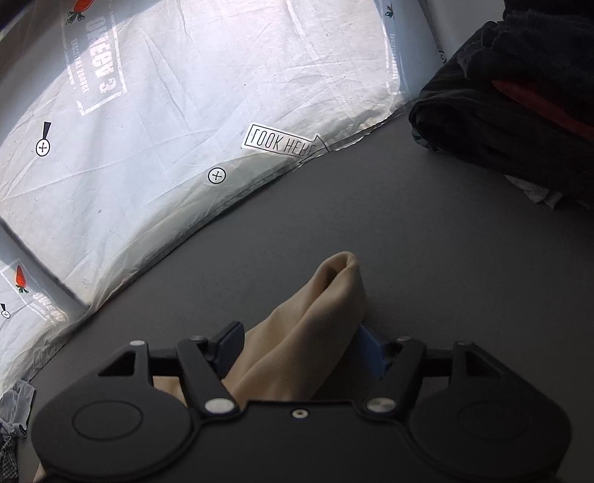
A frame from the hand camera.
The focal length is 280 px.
**Question:** Figure out whether the spot at pixel (217, 174) or the spot at pixel (125, 75) is nearer the camera.
**Answer:** spot at pixel (125, 75)

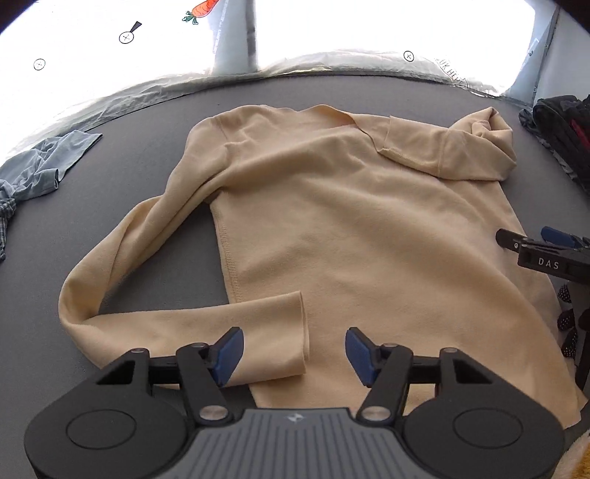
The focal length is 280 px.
**Question:** Figure out whether the spot at pixel (365, 249) or the spot at pixel (159, 332) is nearer the camera.
**Answer:** spot at pixel (159, 332)

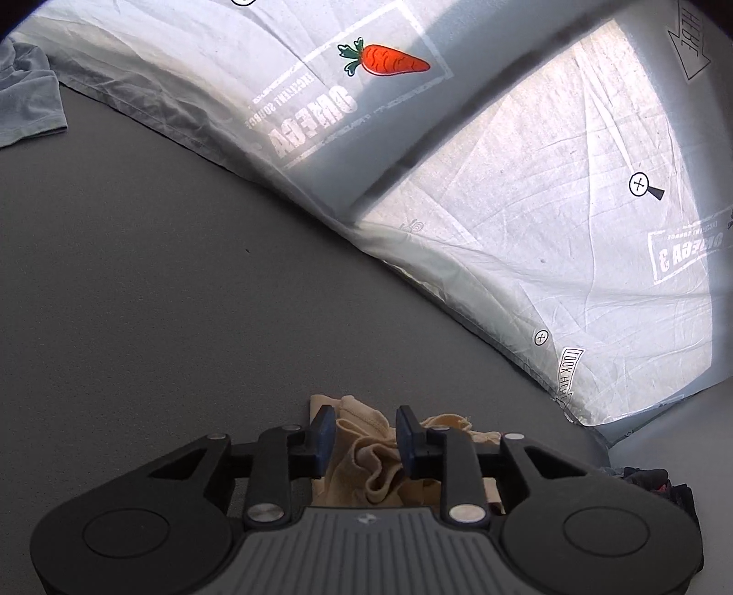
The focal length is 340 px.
**Question:** Figure out whether the spot at pixel (362, 375) or the spot at pixel (510, 375) is nearer the camera.
**Answer:** spot at pixel (362, 375)

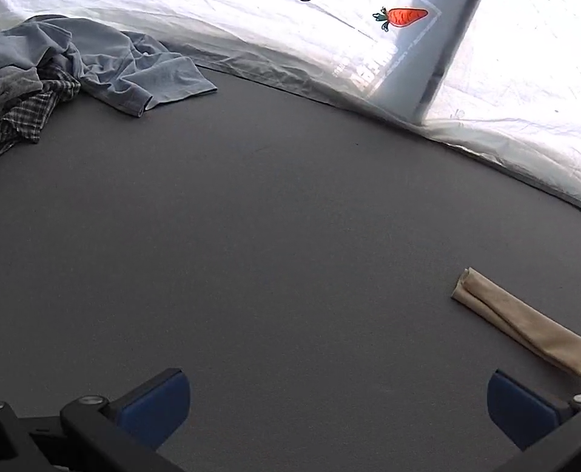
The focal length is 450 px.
**Question:** Figure out whether the spot at pixel (419, 448) or the spot at pixel (134, 11) is nearer the camera.
**Answer:** spot at pixel (419, 448)

